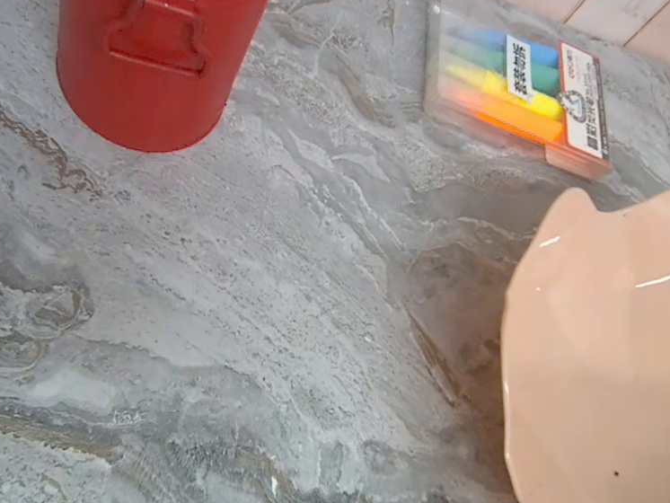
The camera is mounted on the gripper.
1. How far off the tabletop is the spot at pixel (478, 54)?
about 0.7 inches
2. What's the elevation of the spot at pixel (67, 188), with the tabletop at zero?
about 0.0 inches
